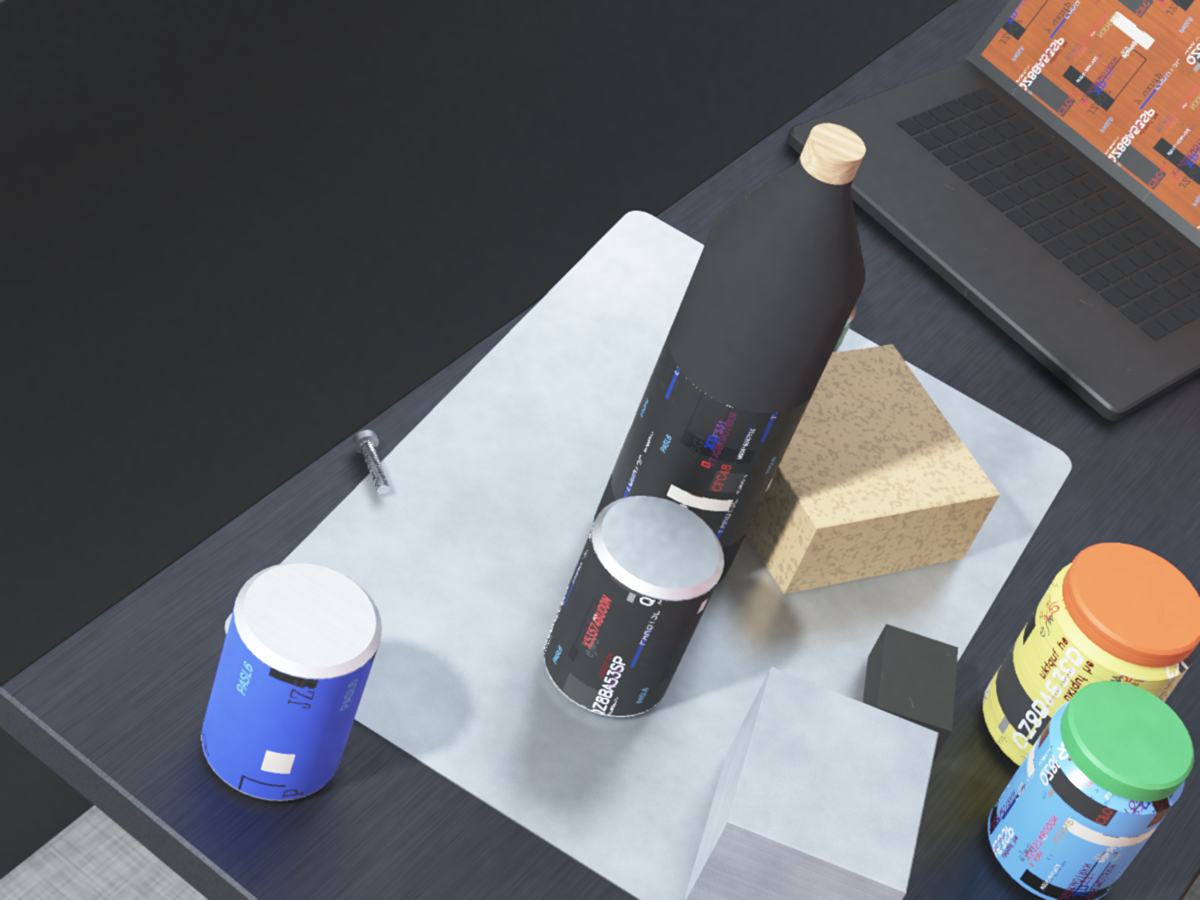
**What's the camera's distance to the bolt near column 367, row 448? Round it. Say it as you would aloud.**
five feet

**What's the camera depth reading for the bottle near column 749, row 343? Round it. Say it as you would aloud.**
four feet

**Out of the laptop near column 1056, row 186 and the jar near column 1091, row 792, which one is the farther away?**
the laptop

**Checking: how far is the point at column 930, row 76 from my camera right now? Round it. Say it as you would aloud.**
six feet

